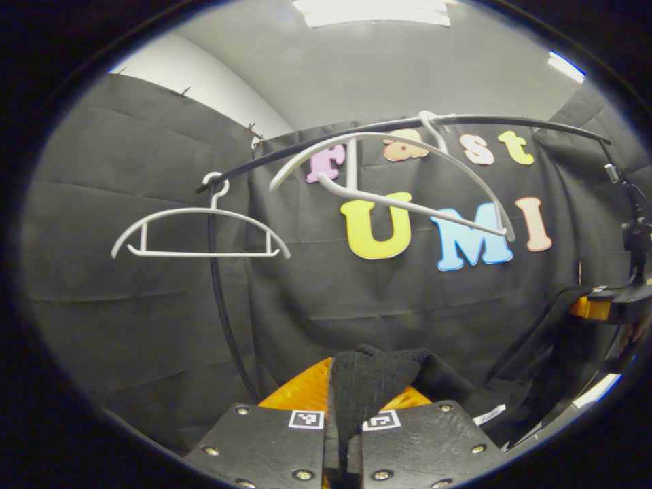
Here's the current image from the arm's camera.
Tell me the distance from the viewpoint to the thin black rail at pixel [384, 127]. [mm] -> ~270 millimetres
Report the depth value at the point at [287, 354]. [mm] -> ~897 millimetres
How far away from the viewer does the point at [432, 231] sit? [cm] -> ~81.8 centimetres
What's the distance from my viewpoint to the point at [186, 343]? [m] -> ~0.621 metres
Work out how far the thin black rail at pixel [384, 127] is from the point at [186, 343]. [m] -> ~0.947 metres
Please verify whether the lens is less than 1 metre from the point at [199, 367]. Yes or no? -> Yes
